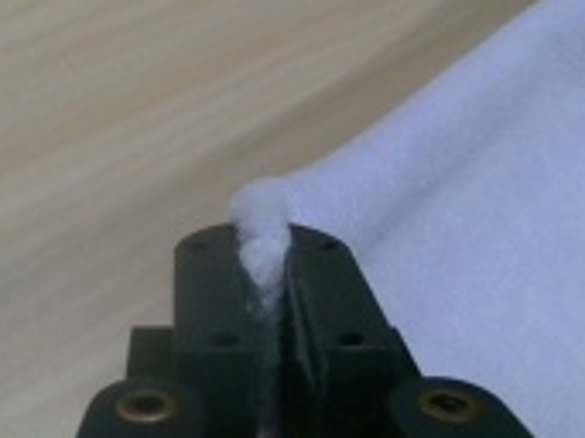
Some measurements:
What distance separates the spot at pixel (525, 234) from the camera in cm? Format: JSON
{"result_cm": 20.8}
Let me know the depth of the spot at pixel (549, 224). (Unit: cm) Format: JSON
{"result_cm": 21.2}
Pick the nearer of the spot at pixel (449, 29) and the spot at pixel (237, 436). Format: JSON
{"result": "spot at pixel (237, 436)"}
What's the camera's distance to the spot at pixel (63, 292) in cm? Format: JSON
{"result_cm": 17.4}
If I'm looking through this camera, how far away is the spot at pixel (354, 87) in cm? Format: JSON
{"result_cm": 26.4}
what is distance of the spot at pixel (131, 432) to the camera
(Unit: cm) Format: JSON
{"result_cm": 6.5}
